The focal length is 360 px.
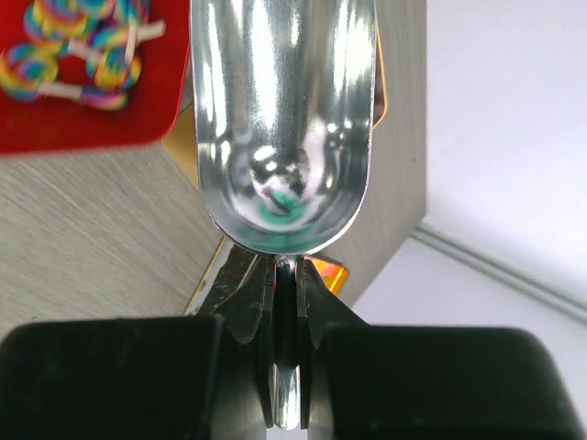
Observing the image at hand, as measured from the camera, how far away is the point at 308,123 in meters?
0.119

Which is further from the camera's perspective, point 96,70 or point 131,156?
point 131,156

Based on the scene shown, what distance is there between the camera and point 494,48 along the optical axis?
397 mm

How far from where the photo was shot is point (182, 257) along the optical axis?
1.023 ft

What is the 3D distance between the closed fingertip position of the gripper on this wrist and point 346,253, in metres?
0.397

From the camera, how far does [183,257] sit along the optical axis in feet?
1.029

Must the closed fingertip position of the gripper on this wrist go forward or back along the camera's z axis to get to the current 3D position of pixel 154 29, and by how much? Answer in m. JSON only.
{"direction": "forward", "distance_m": 0.045}

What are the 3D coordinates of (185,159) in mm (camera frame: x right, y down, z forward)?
(-72, -40, 237)

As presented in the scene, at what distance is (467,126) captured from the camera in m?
0.500

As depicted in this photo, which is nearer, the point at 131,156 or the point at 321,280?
the point at 321,280

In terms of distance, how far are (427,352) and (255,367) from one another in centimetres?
4.0

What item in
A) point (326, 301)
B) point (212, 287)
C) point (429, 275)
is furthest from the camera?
point (429, 275)

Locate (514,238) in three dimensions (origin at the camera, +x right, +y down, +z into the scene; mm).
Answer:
(367, 32, 596)

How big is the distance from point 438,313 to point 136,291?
54.0 cm

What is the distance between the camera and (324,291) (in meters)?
0.100

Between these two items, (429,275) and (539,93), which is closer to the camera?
(539,93)

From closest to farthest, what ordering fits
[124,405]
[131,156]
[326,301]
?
[124,405] → [326,301] → [131,156]

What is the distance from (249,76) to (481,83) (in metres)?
0.426

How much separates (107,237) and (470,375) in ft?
0.881

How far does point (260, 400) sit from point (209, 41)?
0.328 feet

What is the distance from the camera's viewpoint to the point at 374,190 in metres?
0.512

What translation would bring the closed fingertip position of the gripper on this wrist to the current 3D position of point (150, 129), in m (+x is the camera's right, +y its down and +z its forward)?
(-0.075, -0.067, 0.044)

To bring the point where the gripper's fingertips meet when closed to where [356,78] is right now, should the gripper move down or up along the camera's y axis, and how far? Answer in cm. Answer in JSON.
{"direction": "up", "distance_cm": 6.4}

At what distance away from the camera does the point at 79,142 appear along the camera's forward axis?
6.97 inches

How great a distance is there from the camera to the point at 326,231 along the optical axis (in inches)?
4.84

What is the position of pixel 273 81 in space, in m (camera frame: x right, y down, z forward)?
(-0.007, -0.044, 0.113)

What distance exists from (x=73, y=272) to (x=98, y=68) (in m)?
0.140
